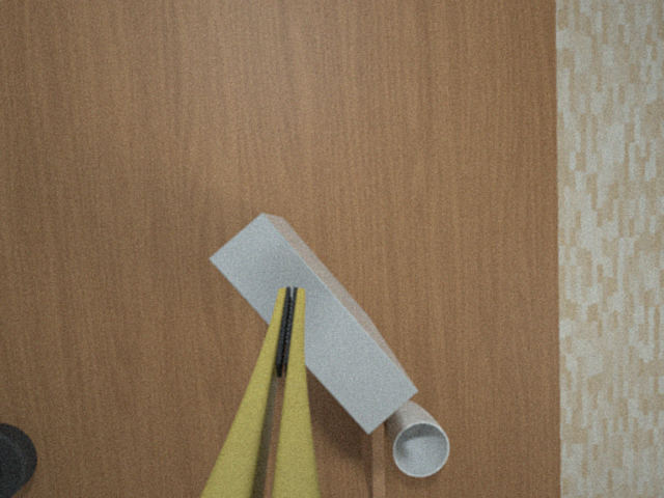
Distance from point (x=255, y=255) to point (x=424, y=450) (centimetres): 34.7
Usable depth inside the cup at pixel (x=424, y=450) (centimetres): 6.1
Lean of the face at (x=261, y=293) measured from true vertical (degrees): 90
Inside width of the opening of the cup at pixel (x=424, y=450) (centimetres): 6.0
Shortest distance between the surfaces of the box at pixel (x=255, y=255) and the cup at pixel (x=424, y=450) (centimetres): 10.1
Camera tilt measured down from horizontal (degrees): 84
